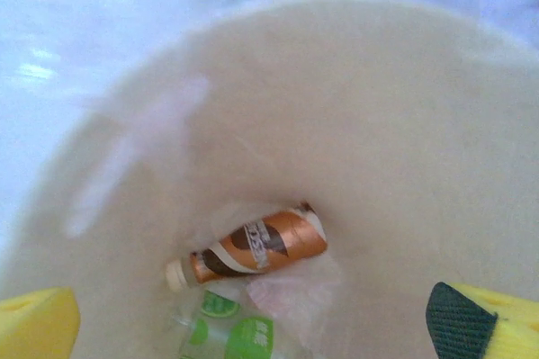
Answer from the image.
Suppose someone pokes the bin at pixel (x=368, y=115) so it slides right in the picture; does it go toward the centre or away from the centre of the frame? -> away from the centre
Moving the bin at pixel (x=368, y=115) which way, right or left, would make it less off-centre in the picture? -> left
